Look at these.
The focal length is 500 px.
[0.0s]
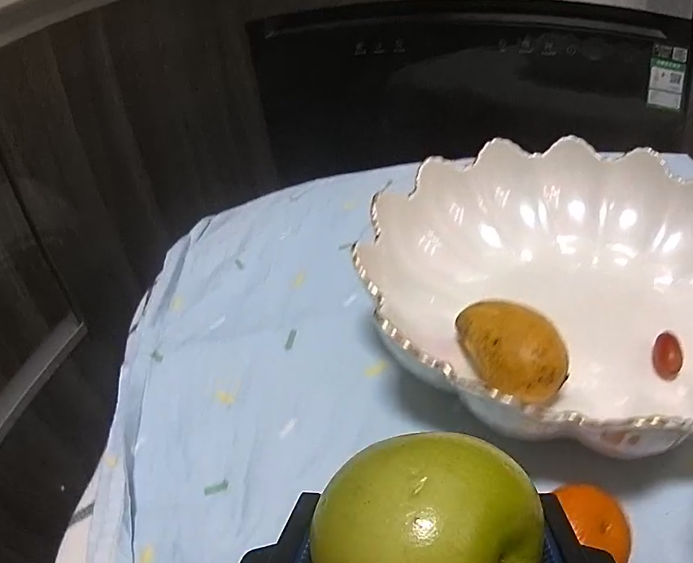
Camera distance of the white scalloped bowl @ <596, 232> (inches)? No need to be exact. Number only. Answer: 14
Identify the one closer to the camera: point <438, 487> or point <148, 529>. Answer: point <438, 487>
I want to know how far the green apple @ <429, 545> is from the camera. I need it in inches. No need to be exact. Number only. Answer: 3
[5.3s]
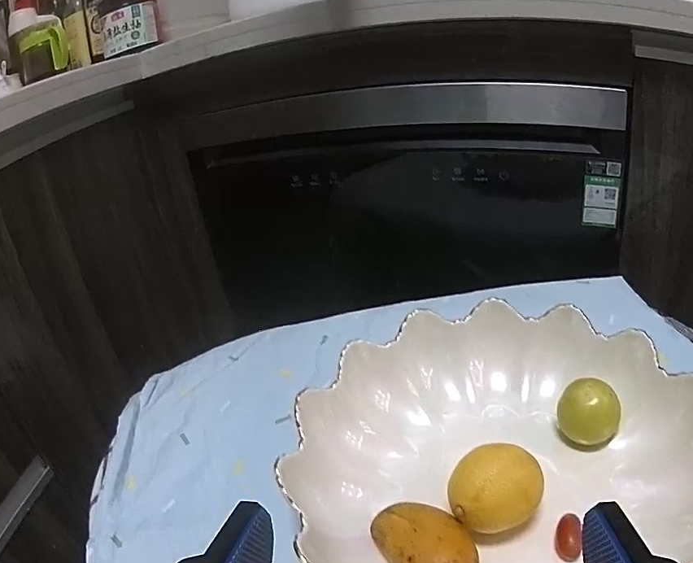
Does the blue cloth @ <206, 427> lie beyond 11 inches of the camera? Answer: yep
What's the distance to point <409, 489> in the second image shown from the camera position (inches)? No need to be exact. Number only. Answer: 13
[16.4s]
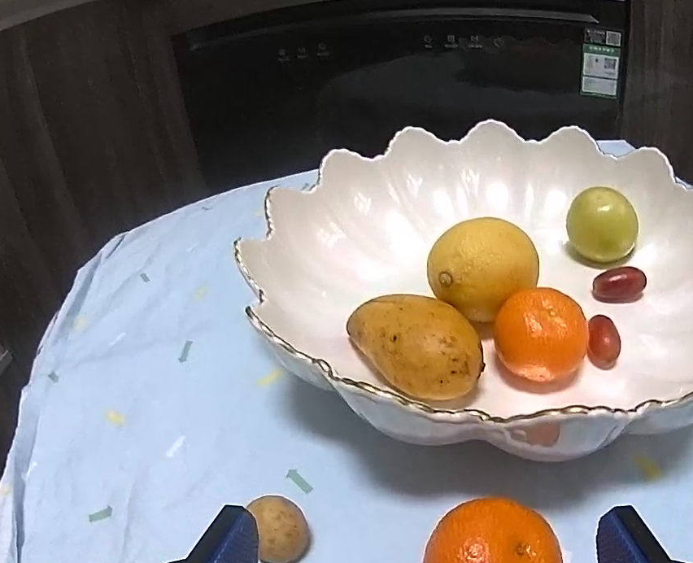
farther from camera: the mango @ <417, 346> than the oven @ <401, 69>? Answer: nope
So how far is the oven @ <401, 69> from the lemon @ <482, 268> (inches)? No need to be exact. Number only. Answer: 17
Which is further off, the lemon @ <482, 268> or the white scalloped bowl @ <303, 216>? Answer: white scalloped bowl
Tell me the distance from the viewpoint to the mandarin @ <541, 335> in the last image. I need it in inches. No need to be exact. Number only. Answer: 8
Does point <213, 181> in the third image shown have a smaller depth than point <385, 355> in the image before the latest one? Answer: nope
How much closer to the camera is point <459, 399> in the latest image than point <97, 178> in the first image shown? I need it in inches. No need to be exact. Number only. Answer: 13
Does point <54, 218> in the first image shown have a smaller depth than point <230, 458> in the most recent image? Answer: nope
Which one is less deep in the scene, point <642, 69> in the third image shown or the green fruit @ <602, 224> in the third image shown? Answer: green fruit @ <602, 224> in the third image shown
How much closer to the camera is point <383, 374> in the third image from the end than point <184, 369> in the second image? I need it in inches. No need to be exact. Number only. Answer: 8
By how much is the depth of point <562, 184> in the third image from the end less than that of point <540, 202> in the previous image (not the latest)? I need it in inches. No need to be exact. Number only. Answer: 8
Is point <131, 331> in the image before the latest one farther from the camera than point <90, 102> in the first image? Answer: yep
